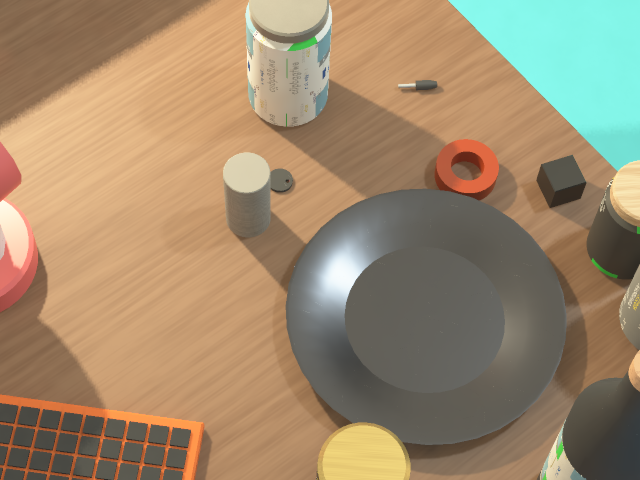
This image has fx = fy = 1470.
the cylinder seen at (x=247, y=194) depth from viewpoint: 131 cm
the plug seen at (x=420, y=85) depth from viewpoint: 145 cm
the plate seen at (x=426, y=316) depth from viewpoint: 134 cm
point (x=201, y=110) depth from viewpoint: 144 cm
